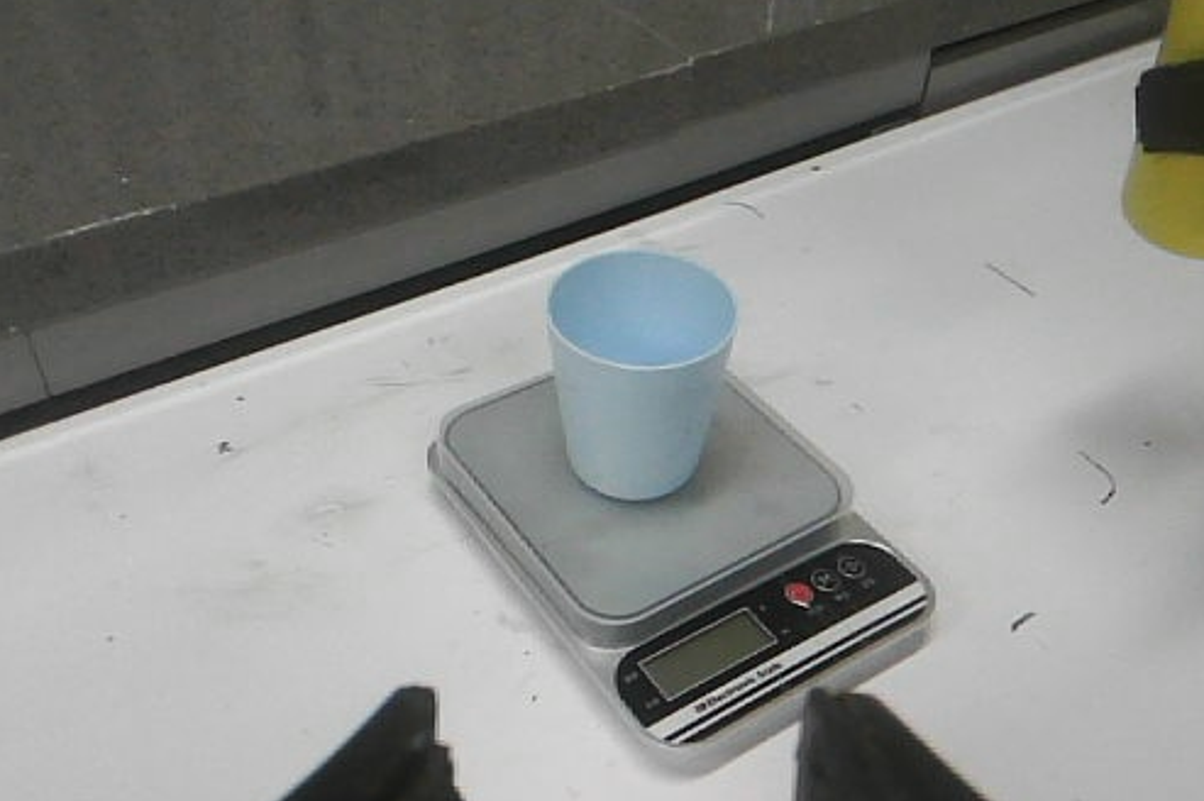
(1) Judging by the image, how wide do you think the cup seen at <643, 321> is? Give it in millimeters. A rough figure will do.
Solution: About 64 mm, judging by the image.
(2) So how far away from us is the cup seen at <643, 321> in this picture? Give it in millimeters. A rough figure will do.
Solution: Roughly 499 mm.
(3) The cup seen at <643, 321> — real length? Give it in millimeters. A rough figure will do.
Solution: Somewhere around 101 mm.
